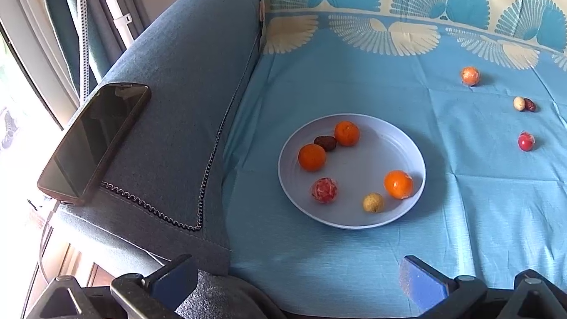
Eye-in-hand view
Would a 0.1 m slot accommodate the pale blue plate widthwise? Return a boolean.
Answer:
False
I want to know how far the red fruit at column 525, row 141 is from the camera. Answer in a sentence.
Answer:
The depth of the red fruit at column 525, row 141 is 0.420 m.
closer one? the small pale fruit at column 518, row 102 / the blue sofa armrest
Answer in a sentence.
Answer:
Of the small pale fruit at column 518, row 102 and the blue sofa armrest, the lower depth value goes to the blue sofa armrest.
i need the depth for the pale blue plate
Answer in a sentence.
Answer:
The camera is separated from the pale blue plate by 0.435 m.
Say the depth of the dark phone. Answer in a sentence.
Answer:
The depth of the dark phone is 0.268 m.
